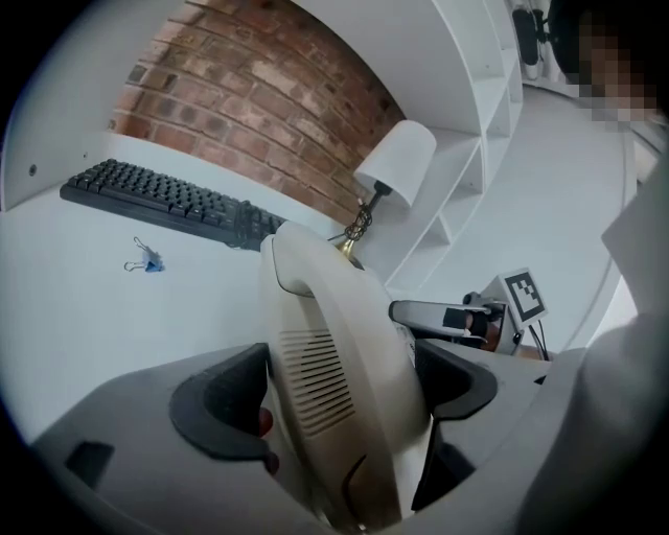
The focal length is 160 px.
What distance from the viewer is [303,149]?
37.7cm

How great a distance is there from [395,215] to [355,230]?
125 mm

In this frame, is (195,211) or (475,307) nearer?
(475,307)

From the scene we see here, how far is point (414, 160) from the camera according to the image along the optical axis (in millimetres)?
272

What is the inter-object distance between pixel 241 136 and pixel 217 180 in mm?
142

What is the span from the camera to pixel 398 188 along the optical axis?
0.282 m

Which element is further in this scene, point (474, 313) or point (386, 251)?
point (386, 251)

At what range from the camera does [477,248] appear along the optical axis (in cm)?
53.6

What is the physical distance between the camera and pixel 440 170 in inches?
13.01

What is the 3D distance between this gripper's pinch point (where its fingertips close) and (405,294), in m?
0.455

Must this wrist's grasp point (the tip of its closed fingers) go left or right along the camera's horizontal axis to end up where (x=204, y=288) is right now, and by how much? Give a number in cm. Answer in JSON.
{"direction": "left", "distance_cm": 14.3}

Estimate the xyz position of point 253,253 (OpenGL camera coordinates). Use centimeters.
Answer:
(-12.7, 1.8, -22.4)

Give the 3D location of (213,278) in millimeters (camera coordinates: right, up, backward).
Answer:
(-135, -14, -147)

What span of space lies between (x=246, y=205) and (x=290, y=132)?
0.808 feet

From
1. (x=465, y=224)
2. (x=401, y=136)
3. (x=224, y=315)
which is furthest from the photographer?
(x=465, y=224)

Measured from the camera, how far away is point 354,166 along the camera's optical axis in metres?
0.482

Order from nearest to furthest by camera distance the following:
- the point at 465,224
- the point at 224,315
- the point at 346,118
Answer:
the point at 224,315, the point at 346,118, the point at 465,224

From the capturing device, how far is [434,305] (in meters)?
0.144

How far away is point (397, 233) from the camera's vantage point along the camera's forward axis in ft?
1.289

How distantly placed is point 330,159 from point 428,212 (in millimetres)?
320

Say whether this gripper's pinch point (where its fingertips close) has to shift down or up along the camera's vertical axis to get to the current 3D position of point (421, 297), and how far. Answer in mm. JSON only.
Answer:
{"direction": "down", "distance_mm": 75}

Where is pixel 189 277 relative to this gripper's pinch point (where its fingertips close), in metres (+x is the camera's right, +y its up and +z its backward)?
(-0.159, 0.041, -0.017)

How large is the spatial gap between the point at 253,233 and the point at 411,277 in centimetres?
56.7

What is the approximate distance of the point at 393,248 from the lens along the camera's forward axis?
395mm

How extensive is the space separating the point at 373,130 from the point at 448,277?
0.613 meters

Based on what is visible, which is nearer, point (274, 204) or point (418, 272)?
point (274, 204)

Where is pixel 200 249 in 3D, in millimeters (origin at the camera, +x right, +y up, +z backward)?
(-171, 20, -161)
